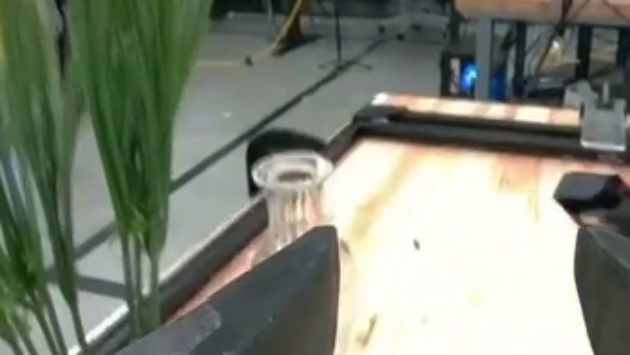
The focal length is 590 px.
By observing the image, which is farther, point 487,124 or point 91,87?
point 487,124

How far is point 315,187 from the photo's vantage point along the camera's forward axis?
1.215 feet

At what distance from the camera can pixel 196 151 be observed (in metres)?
2.97

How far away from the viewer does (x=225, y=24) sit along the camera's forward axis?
5428mm

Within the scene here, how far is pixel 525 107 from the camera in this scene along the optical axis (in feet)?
2.78

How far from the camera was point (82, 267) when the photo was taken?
2214 mm

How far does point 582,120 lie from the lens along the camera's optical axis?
28.72 inches

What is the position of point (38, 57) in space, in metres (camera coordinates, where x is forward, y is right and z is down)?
(0.186, -0.081, -0.036)

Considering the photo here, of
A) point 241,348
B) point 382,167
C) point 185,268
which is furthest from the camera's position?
point 382,167

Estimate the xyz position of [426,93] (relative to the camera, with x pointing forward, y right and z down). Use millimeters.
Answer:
(3362, 655, -493)

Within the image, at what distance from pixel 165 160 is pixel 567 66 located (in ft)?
11.13

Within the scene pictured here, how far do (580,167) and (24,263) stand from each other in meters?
0.61

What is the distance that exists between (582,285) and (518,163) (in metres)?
0.61

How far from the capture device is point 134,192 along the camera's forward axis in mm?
187

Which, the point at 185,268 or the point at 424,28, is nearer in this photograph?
the point at 185,268

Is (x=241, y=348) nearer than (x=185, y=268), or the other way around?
(x=241, y=348)

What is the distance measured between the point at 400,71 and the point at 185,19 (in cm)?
376.2

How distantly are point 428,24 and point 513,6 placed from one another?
293.8cm

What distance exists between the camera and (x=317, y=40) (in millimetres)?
4770

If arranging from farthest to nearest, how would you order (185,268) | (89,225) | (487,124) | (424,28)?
(424,28) > (89,225) > (487,124) > (185,268)

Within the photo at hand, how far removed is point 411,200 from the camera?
61.1cm

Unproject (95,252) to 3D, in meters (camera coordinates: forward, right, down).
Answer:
(2.300, -0.792, 0.272)

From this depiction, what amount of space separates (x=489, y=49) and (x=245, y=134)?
146.7cm
